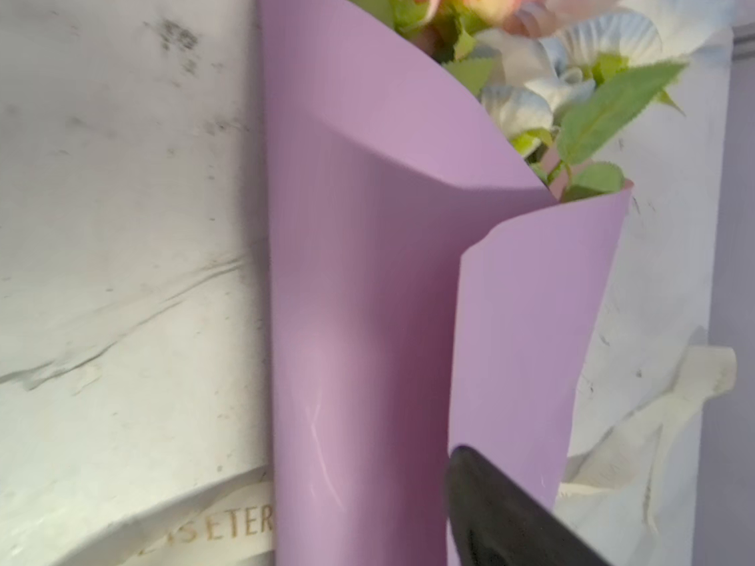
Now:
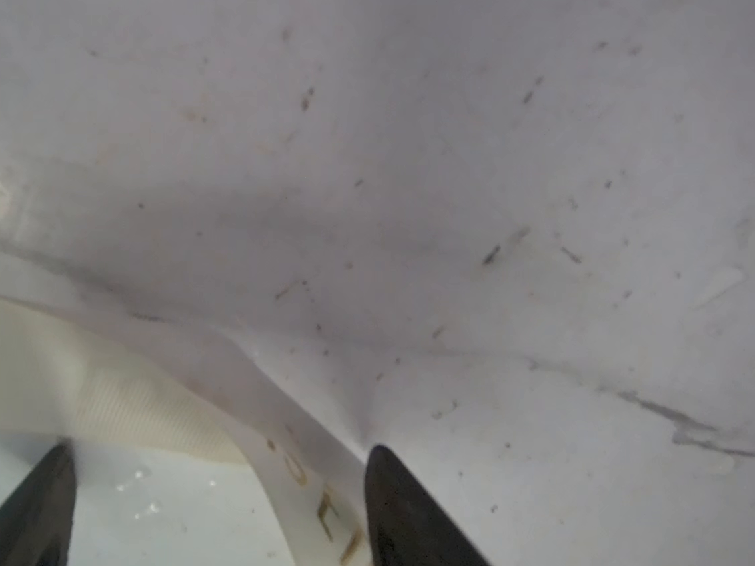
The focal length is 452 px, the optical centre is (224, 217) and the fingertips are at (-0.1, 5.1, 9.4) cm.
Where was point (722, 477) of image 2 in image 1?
[96, 379]
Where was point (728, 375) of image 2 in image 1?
[17, 332]
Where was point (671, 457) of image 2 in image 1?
[42, 396]
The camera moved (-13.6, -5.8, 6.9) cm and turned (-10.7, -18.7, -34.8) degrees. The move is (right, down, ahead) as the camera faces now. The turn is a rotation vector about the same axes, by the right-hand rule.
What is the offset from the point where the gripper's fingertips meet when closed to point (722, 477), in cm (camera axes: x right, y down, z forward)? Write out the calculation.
Same point in image 1: (96, 379)
Lens distortion: small
Without the rotation = (96, 379) rotated by (10.7, 18.7, 34.8) degrees = (202, 236)
Disparity in x = 202 - 722 = -520 px
Pixels from centre = 202 - 224 = -22 px
Depth = (focal length * move right - pixels from centre * move ahead) / disparity = (452 * (-13.6) - (-22) * 6.9) / (-520) = (-6147.2 - (-151.8)) / (-520) = -5995.4 / (-520) = 11.5 cm
Right of the camera ≈ 12.7 cm
Down from the camera ≈ 6.2 cm
Offset = (right, down, depth) - fingertips = (12.7, 6.2, 11.5) - (-0.1, 5.1, 9.4) = (12.8, 1.1, 2.1) cm
If I closed now, would that point be between the fingertips? no
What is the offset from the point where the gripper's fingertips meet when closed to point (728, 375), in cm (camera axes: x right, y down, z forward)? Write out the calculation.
Same point in image 1: (17, 332)
Lens distortion: small
Without the rotation = (17, 332) rotated by (10.7, 18.7, 34.8) degrees = (169, 160)
Disparity in x = 169 - 728 = -559 px
Pixels from centre = 169 - 224 = -55 px
Depth = (focal length * move right - pixels from centre * move ahead) / disparity = (452 * (-13.6) - (-55) * 6.9) / (-559) = (-6147.2 - (-379.5)) / (-559) = -5767.7 / (-559) = 10.3 cm
Right of the camera ≈ 11.6 cm
Down from the camera ≈ 3.4 cm
Offset = (right, down, depth) - fingertips = (11.6, 3.4, 10.3) - (-0.1, 5.1, 9.4) = (11.7, -1.7, 0.9) cm
If I closed now, would that point be between the fingertips? no
